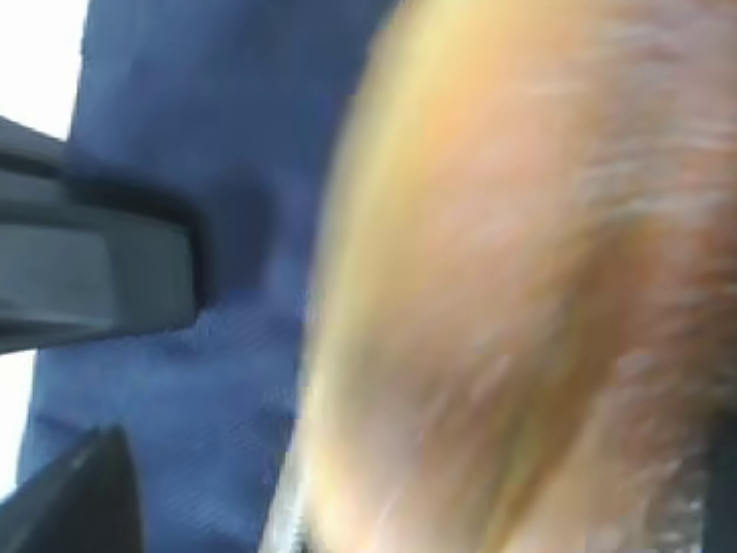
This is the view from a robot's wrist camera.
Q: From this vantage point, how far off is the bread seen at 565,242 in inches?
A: about 4.2 inches
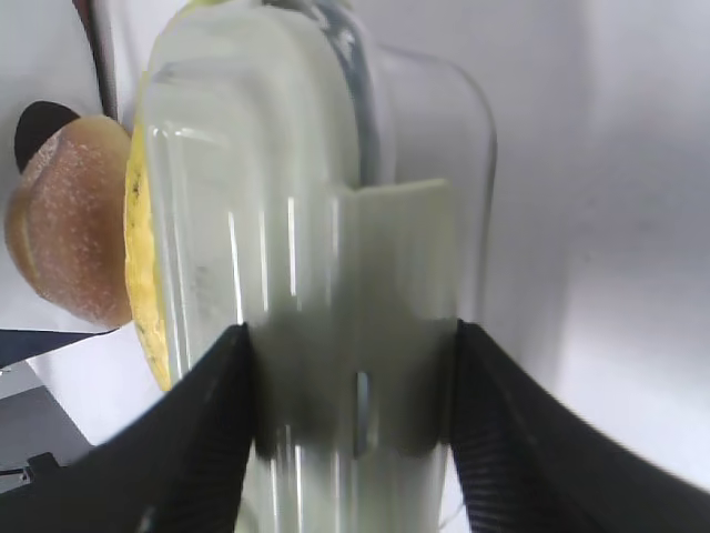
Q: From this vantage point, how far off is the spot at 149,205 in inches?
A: about 8.6 inches
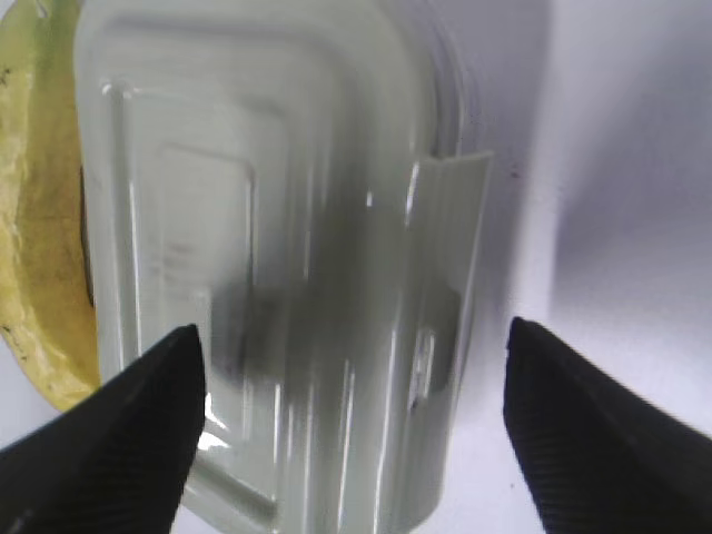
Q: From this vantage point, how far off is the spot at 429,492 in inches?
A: about 5.1 inches
